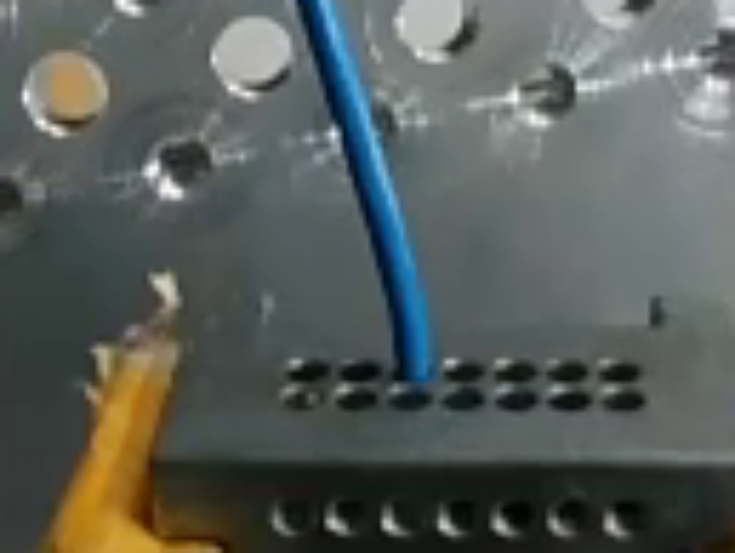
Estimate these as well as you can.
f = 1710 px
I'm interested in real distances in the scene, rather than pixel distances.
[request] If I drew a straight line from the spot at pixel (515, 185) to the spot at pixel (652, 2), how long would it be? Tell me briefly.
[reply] Around 2.5 centimetres, point to point.
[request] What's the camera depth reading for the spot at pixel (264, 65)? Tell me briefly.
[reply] Depth: 18.2 centimetres.
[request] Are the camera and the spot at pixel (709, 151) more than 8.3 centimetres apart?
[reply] yes
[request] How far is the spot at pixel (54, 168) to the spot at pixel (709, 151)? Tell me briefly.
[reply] Close to 7.1 centimetres.
